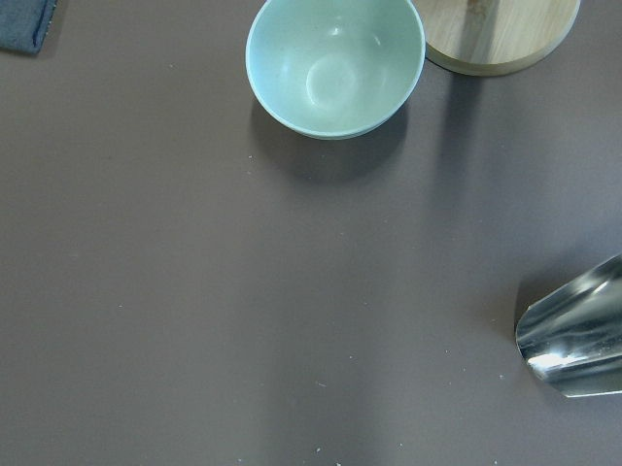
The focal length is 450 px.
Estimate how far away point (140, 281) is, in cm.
39.2
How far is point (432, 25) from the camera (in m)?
0.375
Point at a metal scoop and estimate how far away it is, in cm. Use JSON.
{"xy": [569, 334], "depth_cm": 32.2}
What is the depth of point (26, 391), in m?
0.394
